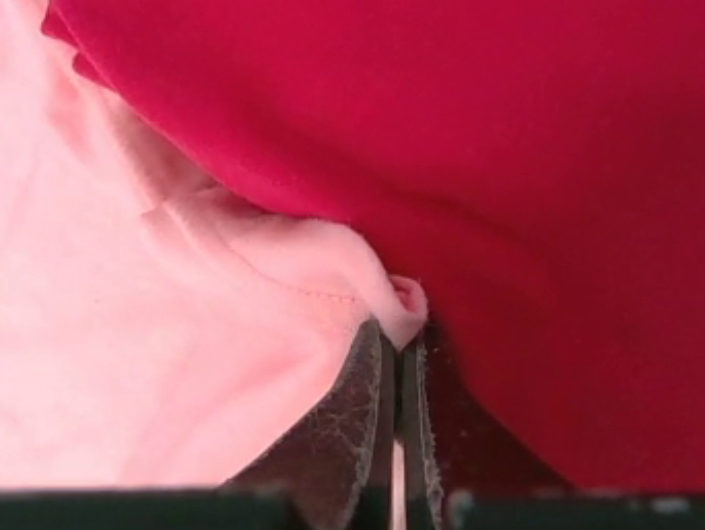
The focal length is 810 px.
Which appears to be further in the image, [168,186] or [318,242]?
[168,186]

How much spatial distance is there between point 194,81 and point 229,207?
0.058 m

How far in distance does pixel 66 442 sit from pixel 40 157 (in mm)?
106

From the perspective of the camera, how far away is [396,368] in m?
0.122

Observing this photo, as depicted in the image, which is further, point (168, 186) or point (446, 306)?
point (168, 186)

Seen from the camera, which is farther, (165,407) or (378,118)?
(165,407)

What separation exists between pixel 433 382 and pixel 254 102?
85 millimetres

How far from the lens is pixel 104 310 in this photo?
288mm

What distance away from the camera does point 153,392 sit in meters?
0.278

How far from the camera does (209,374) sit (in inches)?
10.16

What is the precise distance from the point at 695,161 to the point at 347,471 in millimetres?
87

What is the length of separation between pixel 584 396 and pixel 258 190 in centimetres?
8.1

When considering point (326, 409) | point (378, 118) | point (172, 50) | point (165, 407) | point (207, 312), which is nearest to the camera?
point (326, 409)

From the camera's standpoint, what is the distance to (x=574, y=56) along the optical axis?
14.3cm

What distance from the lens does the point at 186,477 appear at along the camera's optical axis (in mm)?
264

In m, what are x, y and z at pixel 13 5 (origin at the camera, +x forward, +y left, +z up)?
(0.286, 0.118, 0.091)

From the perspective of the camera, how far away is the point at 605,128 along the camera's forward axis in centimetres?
14.1

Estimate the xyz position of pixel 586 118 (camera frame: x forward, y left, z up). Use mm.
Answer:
(142, -42, 26)

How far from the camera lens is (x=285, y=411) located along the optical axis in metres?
0.232

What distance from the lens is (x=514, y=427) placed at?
0.146 meters

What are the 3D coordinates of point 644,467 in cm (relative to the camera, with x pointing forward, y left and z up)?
(13.6, -5.0, -3.5)

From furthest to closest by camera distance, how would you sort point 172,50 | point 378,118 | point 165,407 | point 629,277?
1. point 165,407
2. point 172,50
3. point 378,118
4. point 629,277
